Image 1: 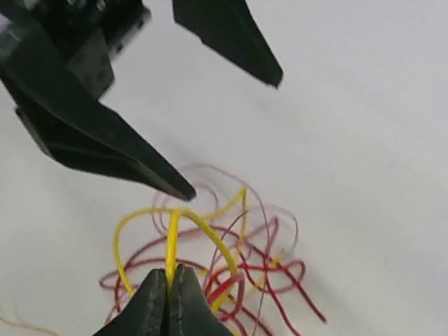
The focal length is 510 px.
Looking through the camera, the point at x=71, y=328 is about 17 inches away.
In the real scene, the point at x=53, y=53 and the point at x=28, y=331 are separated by 13 inches, point to point.
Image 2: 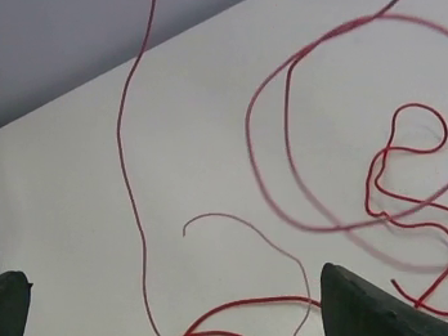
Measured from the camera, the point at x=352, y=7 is 24 inches away.
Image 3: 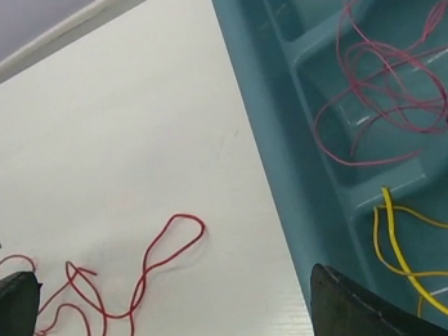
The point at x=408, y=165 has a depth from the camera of 12 inches.
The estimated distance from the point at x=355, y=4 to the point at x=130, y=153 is 11 inches.
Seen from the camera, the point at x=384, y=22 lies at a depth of 14 inches.
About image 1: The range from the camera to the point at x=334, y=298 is 16 inches.
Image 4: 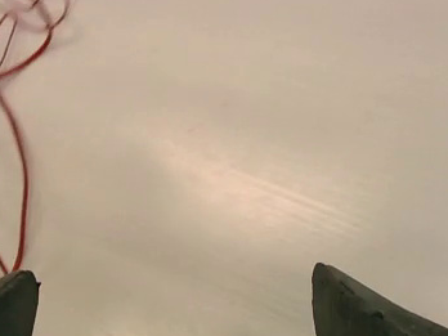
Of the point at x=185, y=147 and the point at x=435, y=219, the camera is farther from the point at x=185, y=147.
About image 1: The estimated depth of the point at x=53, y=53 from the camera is 8 inches.
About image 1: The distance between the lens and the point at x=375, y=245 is 17 inches.
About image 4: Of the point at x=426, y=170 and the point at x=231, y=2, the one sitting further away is the point at x=231, y=2.
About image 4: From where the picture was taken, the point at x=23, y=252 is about 12 inches away.
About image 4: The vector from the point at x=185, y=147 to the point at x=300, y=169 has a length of 3 inches.
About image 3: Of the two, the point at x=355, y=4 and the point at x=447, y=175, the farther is the point at x=355, y=4.
